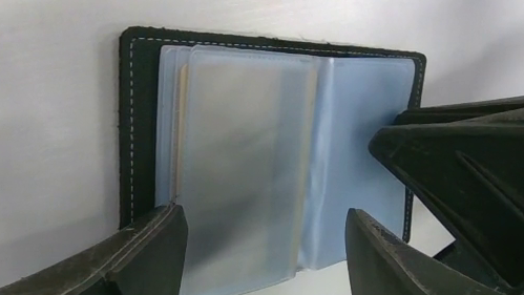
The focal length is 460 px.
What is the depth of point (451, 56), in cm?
25.0
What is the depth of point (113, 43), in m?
0.142
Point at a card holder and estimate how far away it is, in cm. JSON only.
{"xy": [260, 104], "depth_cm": 17.2}
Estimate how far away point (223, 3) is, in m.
0.161
